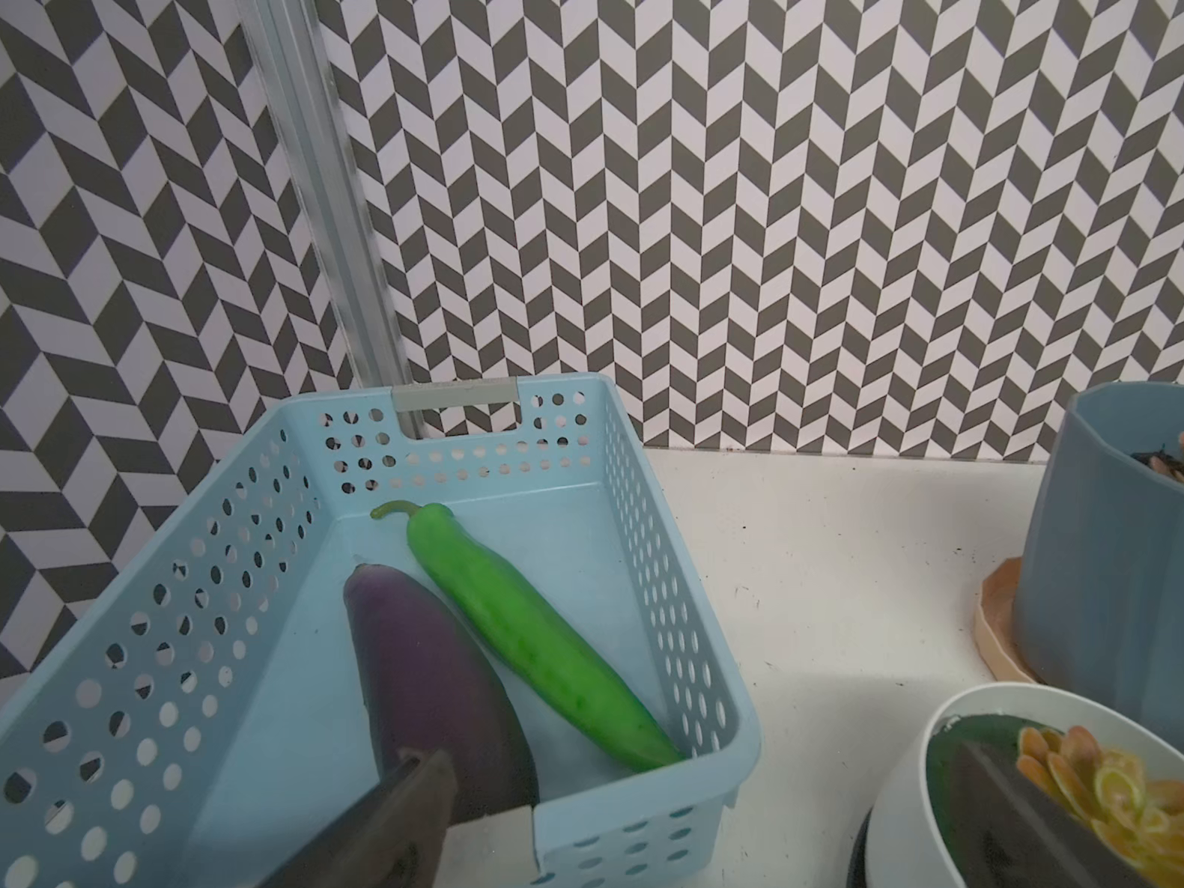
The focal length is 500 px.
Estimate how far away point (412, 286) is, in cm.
43.0
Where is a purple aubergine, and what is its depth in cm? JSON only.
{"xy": [433, 690], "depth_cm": 21.3}
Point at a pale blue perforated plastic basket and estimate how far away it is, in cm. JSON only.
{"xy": [173, 753], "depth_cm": 20.4}
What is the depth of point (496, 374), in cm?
46.6
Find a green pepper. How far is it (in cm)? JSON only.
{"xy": [532, 638], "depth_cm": 24.9}
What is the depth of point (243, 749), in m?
0.233
